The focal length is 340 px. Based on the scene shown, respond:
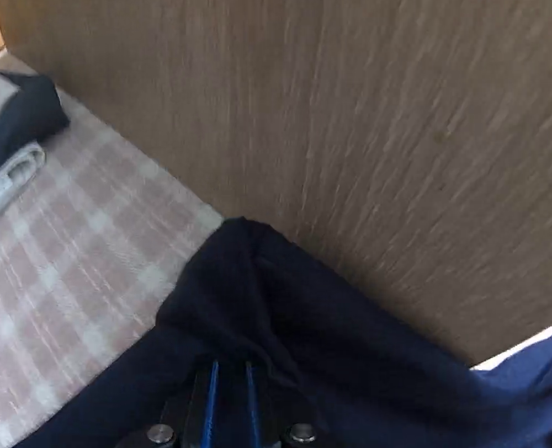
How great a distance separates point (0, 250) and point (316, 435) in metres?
0.286

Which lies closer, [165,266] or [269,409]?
[269,409]

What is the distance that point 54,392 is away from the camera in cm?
16.7

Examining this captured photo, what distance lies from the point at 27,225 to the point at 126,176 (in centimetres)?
9.7

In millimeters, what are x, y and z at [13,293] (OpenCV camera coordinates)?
(-200, 46, 201)

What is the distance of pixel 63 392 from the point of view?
167 millimetres

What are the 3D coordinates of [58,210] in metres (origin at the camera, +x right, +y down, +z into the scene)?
(-0.170, -0.017, 0.231)

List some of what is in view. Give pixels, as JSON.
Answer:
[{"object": "wooden panel", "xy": [341, 104]}]

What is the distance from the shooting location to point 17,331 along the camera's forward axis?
0.612 feet

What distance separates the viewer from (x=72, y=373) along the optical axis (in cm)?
17.3

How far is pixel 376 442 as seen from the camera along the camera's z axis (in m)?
0.137

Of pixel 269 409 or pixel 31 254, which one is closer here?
pixel 269 409

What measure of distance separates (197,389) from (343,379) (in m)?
0.090

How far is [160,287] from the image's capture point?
20.1 cm

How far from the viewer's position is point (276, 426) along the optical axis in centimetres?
7.5

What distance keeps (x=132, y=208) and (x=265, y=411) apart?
189 millimetres

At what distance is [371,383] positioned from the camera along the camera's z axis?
0.495ft

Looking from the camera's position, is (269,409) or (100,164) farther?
(100,164)
